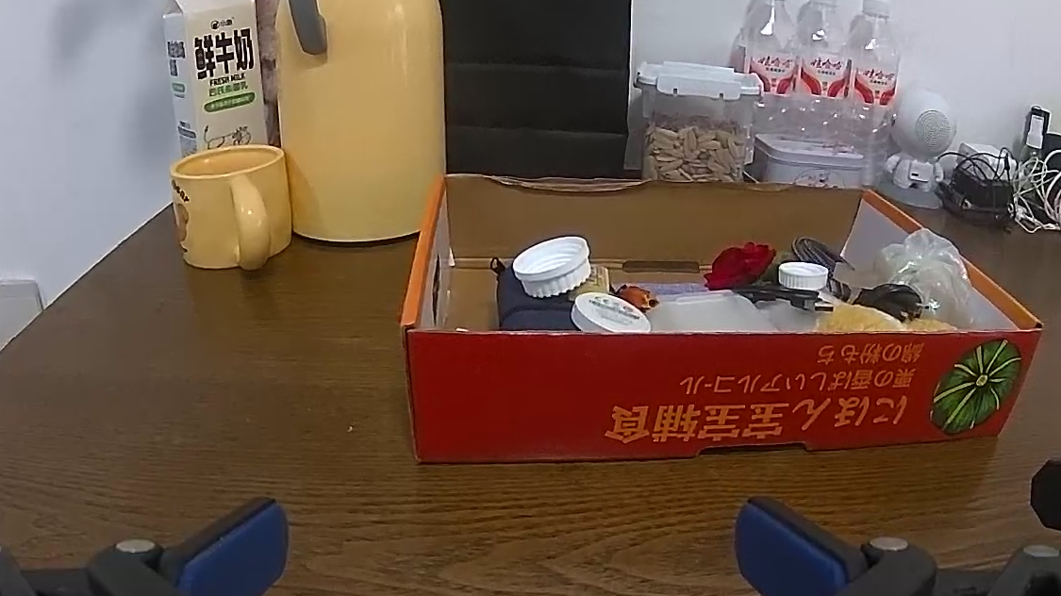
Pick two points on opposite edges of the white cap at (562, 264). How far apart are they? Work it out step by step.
True span: about 3.8 cm
Edge pixels: (517, 276), (588, 258)
Span in the image = sqrt((588 - 517)^2 + (276 - 258)^2) = 73 px
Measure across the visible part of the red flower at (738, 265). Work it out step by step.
True span: about 4.3 cm
Edge pixels: (706, 275), (775, 256)
Span in the image = sqrt((775 - 706)^2 + (275 - 256)^2) = 72 px
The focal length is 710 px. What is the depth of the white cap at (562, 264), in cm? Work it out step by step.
Depth = focal length * true span / span in the image = 710 * 3.8 / 73 = 37.0 cm
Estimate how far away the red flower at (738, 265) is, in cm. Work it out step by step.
Depth = focal length * true span / span in the image = 710 * 4.3 / 72 = 42.4 cm
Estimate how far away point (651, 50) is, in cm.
71.8
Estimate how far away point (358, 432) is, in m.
0.341
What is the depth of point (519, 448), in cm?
31.4
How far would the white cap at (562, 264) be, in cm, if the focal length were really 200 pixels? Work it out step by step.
Depth = focal length * true span / span in the image = 200 * 3.8 / 73 = 10.4 cm
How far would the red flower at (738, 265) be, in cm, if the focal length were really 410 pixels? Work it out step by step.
Depth = focal length * true span / span in the image = 410 * 4.3 / 72 = 24.5 cm
